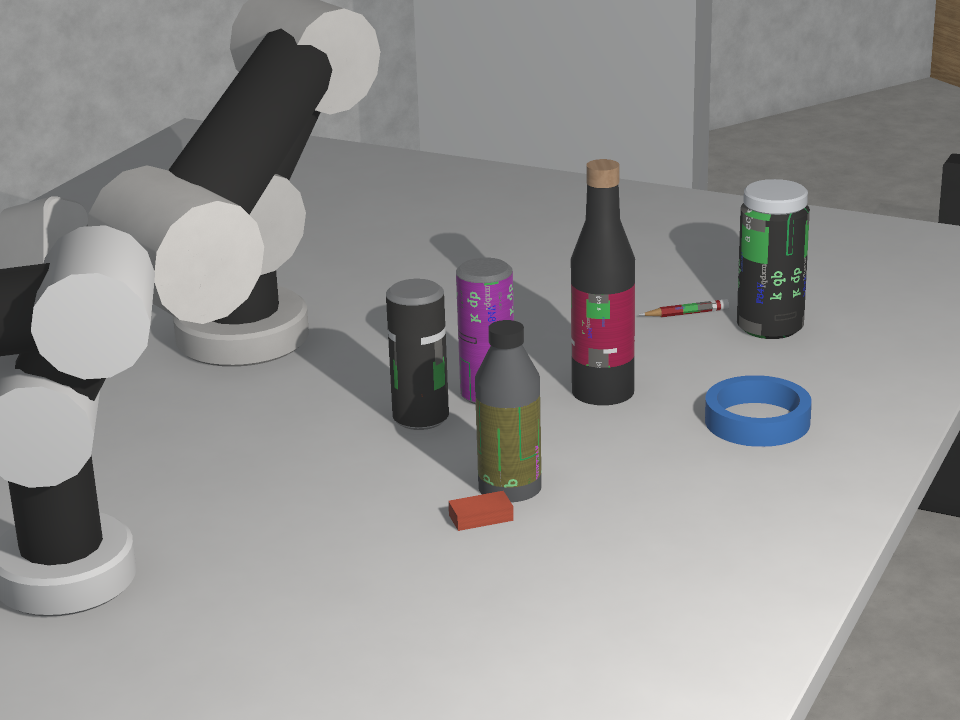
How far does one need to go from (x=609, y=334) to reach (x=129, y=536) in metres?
0.493

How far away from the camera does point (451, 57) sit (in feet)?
11.969

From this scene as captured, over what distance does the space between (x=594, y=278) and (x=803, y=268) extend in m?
0.265

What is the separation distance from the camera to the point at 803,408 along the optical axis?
1.735m

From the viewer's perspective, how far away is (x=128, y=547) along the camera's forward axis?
1534 millimetres

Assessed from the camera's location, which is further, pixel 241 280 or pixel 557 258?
pixel 557 258

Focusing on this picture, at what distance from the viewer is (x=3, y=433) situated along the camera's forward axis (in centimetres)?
143.8

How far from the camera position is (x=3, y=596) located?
4.965ft

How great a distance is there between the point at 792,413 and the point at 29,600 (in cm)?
69.3

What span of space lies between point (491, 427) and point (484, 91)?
210.8 cm

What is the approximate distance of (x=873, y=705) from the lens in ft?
9.417

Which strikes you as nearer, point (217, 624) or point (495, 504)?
point (217, 624)

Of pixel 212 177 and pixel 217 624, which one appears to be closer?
pixel 217 624

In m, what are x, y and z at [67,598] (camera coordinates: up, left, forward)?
(-0.188, 0.325, 1.496)

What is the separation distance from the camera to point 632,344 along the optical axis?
1.794 m

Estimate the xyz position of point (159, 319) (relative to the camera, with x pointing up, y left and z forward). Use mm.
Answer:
(43, 339, 2010)

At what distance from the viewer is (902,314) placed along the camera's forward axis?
6.456 feet

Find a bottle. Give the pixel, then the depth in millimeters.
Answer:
(602, 295), 1754 millimeters
